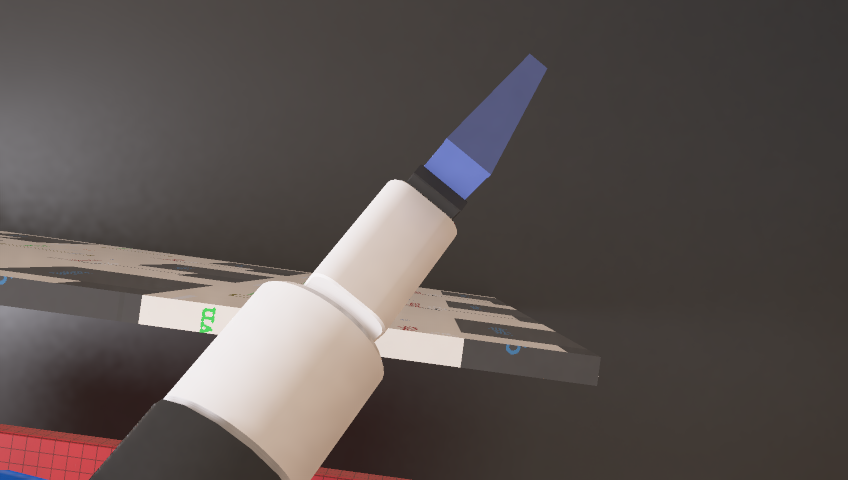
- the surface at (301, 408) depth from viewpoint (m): 0.3
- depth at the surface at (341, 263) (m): 0.3
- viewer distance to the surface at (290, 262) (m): 1.6
